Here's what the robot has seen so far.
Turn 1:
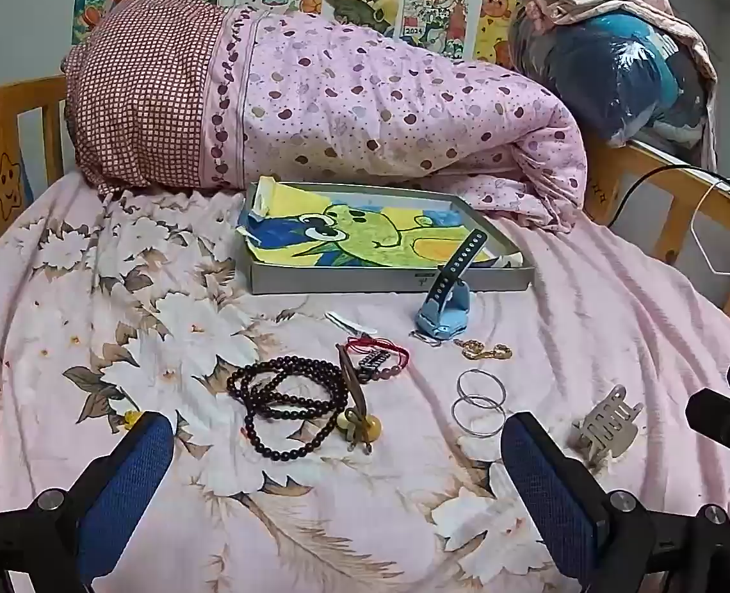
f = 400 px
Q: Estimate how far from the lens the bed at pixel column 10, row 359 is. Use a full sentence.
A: Looking through the camera, the bed at pixel column 10, row 359 is about 21.1 centimetres away.
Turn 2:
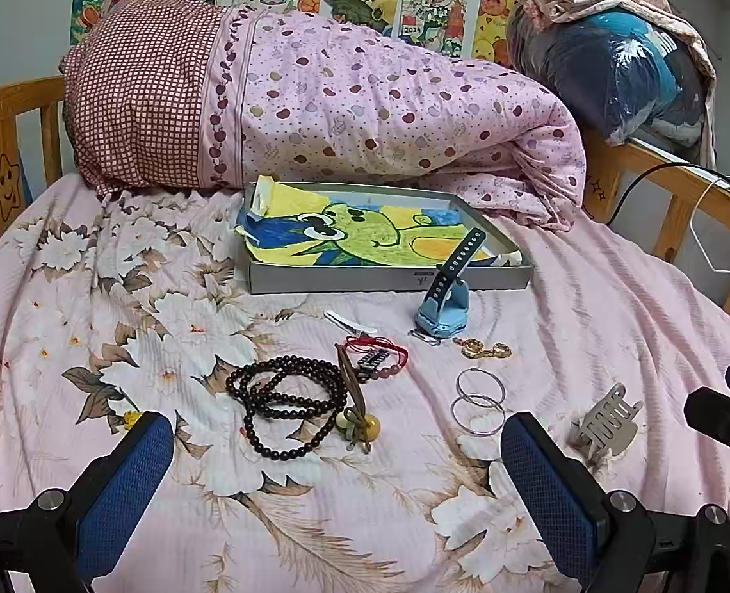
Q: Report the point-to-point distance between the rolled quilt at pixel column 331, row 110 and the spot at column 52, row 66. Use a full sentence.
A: The direct distance between the rolled quilt at pixel column 331, row 110 and the spot at column 52, row 66 works out to 108.0 centimetres.
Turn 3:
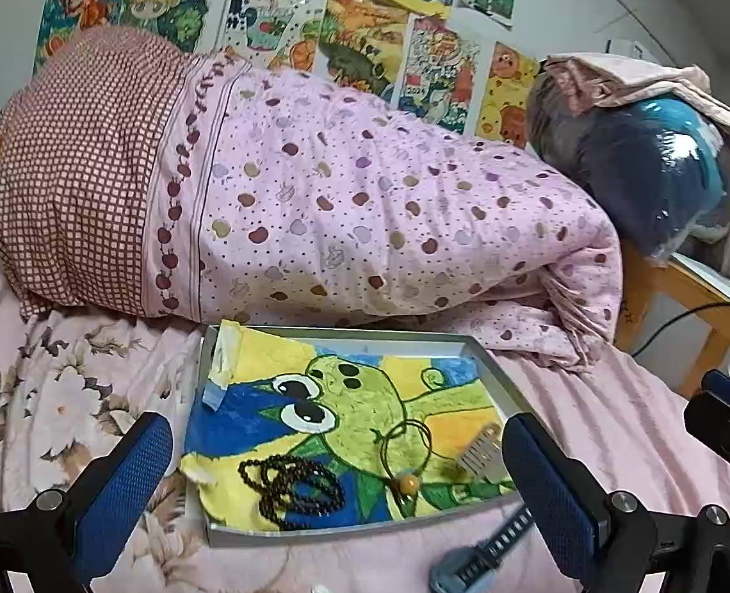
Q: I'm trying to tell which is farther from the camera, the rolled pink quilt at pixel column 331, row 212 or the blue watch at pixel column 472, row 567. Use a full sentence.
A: Of the rolled pink quilt at pixel column 331, row 212 and the blue watch at pixel column 472, row 567, the camera is farther from the rolled pink quilt.
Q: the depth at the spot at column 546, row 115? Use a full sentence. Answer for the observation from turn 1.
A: The spot at column 546, row 115 lies at roughly 58.5 centimetres from the camera.
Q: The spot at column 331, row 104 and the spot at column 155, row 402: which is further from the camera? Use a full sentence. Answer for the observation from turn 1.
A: Of the spot at column 331, row 104 and the spot at column 155, row 402, the more distant from the viewpoint is the spot at column 331, row 104.
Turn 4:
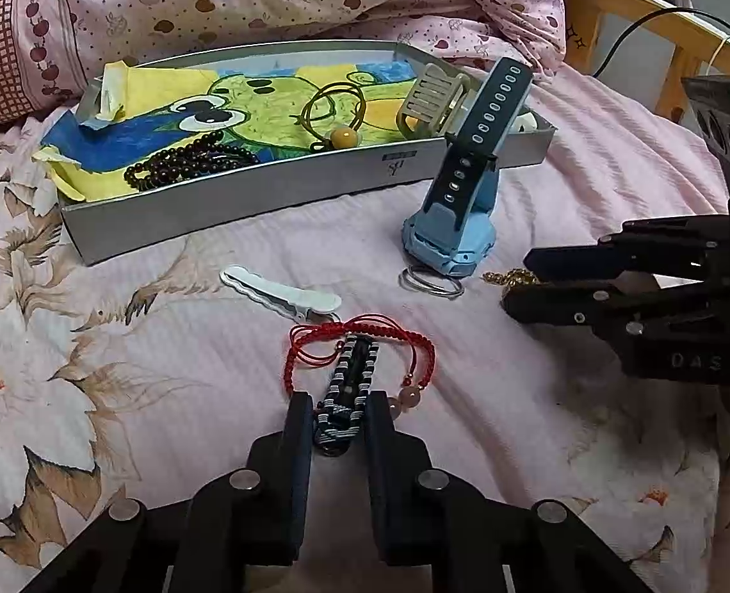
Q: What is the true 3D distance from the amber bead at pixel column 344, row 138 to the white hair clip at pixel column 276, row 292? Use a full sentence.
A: Between the amber bead at pixel column 344, row 138 and the white hair clip at pixel column 276, row 292, the distance is 12.5 centimetres.
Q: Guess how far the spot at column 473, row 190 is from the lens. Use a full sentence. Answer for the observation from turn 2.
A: The depth of the spot at column 473, row 190 is 68.4 centimetres.
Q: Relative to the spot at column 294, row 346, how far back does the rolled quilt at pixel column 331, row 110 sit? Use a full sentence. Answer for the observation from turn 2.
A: The rolled quilt at pixel column 331, row 110 is farther from the camera than the spot at column 294, row 346 by 20.9 centimetres.
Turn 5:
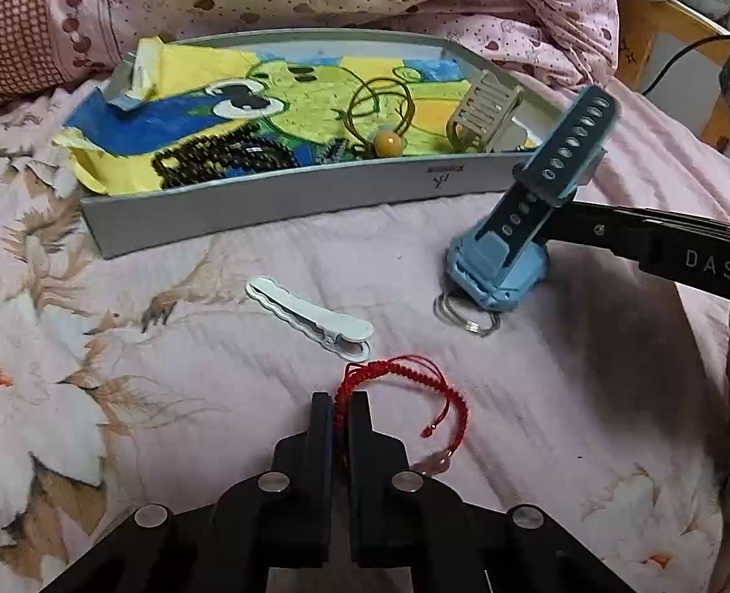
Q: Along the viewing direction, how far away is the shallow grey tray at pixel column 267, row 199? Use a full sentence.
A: From the lens, the shallow grey tray at pixel column 267, row 199 is about 17.3 centimetres away.
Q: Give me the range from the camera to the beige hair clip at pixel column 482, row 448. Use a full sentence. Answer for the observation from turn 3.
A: From where the picture was taken, the beige hair clip at pixel column 482, row 448 is about 32.4 centimetres away.
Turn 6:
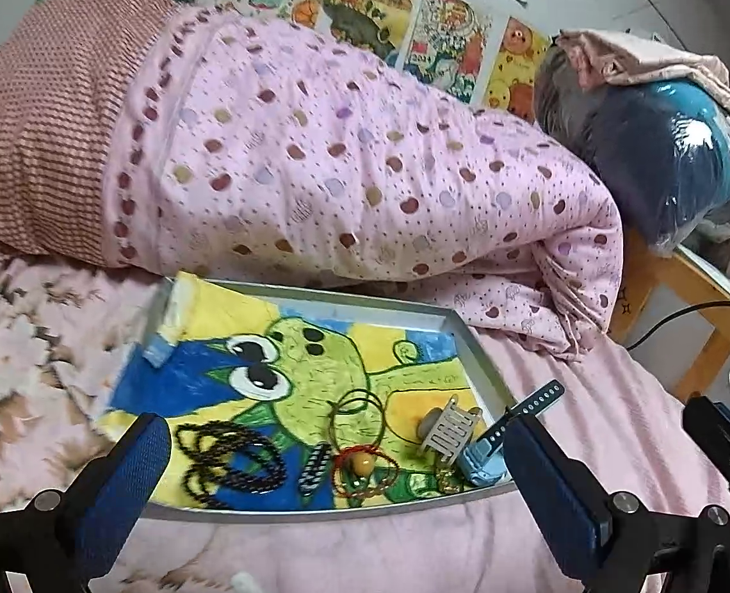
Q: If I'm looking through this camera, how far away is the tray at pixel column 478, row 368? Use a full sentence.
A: The tray at pixel column 478, row 368 appears at a camera distance of 43.1 centimetres.
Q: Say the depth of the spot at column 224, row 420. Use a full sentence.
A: Measured from the camera, the spot at column 224, row 420 is 28.6 centimetres away.
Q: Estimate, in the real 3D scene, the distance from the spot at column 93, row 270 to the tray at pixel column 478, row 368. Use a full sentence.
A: The Euclidean distance from the spot at column 93, row 270 to the tray at pixel column 478, row 368 measures 46.7 centimetres.
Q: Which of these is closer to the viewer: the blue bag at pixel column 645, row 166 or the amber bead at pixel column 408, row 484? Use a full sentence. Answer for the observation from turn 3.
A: Depth-wise, of the blue bag at pixel column 645, row 166 and the amber bead at pixel column 408, row 484, the nearer is the amber bead.
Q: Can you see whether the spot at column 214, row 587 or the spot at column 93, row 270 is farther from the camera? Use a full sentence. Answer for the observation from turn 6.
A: Depth comparison of the spot at column 214, row 587 and the spot at column 93, row 270: the farther is the spot at column 93, row 270.
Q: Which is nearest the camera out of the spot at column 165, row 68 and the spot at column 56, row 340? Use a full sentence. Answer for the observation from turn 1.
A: Comparing how far the spot at column 165, row 68 and the spot at column 56, row 340 are from the camera, the nearer is the spot at column 56, row 340.
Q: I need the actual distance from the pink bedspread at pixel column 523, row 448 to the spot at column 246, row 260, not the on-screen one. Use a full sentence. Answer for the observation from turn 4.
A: Measured in 3D, the distance from the pink bedspread at pixel column 523, row 448 to the spot at column 246, row 260 is 14.2 centimetres.
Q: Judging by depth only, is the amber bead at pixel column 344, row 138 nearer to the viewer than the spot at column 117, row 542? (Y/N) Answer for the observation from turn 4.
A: N.
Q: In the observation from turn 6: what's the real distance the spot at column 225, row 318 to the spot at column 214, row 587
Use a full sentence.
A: distance from the spot at column 225, row 318 to the spot at column 214, row 587 is roughly 26.5 centimetres
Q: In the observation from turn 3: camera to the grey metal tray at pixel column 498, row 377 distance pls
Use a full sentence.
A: Seen from the camera, the grey metal tray at pixel column 498, row 377 lies at a depth of 47.2 centimetres.
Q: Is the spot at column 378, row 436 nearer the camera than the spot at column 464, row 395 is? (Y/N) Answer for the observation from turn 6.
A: Y.
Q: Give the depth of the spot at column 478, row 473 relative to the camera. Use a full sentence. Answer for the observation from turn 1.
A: Seen from the camera, the spot at column 478, row 473 lies at a depth of 24.0 centimetres.
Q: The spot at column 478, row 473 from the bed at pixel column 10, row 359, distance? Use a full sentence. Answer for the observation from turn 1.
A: Taking depth into account, the spot at column 478, row 473 and the bed at pixel column 10, row 359 are 36.3 centimetres apart.
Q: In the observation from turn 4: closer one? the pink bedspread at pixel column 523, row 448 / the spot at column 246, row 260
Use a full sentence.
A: Weighing the pink bedspread at pixel column 523, row 448 against the spot at column 246, row 260 for camera distance, the nearer is the pink bedspread at pixel column 523, row 448.
